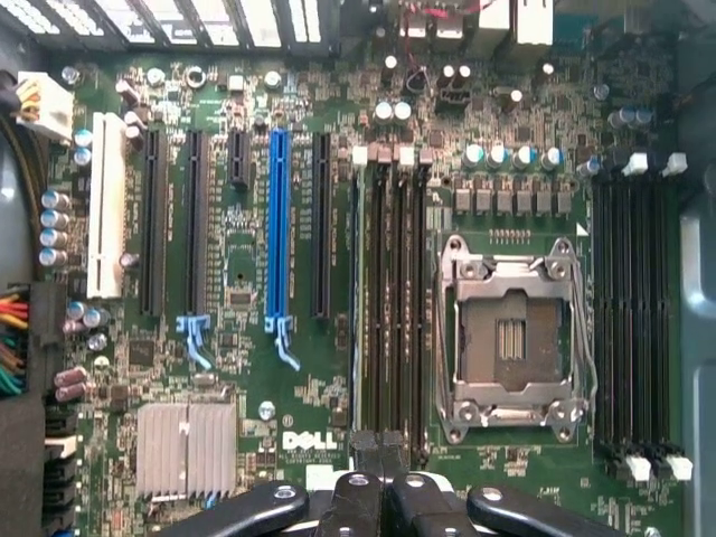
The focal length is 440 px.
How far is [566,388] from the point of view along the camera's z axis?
0.220 metres

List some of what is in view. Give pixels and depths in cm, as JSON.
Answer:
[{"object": "motherboard", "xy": [246, 290], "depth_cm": 22.0}, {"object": "CPU socket", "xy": [512, 335], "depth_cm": 22.3}]

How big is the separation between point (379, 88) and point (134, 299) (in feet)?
0.537

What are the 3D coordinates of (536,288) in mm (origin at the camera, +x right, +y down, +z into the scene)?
(89, 7, 219)

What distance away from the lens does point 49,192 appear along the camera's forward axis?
209mm

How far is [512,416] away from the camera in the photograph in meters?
0.218

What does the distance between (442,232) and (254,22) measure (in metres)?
0.133

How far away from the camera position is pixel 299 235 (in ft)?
0.729

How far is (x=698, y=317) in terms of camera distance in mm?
221

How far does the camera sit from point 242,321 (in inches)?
8.64

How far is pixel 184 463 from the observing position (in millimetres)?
207

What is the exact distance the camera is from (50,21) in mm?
198

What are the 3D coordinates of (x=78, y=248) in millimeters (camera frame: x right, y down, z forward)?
(-138, -12, 217)

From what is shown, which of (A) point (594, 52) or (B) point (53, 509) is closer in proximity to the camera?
(B) point (53, 509)

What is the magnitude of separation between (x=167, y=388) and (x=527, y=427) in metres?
0.182

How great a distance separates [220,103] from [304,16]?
61 millimetres
